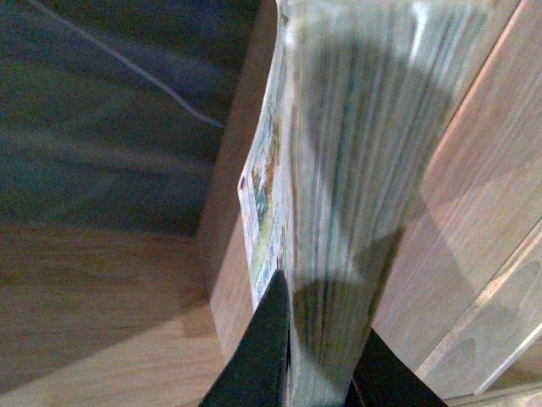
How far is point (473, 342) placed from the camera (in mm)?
331

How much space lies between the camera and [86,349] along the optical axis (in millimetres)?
311

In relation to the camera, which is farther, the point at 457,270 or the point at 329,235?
the point at 457,270

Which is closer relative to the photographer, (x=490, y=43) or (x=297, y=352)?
(x=297, y=352)

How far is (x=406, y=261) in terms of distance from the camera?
211mm

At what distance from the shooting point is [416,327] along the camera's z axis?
0.873ft

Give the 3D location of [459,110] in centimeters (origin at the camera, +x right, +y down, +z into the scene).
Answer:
(9.1, -4.7, 16.1)

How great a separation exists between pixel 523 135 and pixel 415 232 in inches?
3.09

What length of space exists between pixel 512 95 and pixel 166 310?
365 mm

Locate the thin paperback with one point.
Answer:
(356, 170)

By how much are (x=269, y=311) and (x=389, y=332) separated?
21.2cm

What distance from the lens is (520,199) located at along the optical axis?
8.59 inches

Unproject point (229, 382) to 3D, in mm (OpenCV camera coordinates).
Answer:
(-7, 31, 60)

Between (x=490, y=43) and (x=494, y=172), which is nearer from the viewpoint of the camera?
(x=490, y=43)

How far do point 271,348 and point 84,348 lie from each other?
317 mm

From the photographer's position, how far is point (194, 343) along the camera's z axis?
355 mm

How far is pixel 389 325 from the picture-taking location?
24.9 centimetres

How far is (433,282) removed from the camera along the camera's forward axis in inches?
9.31
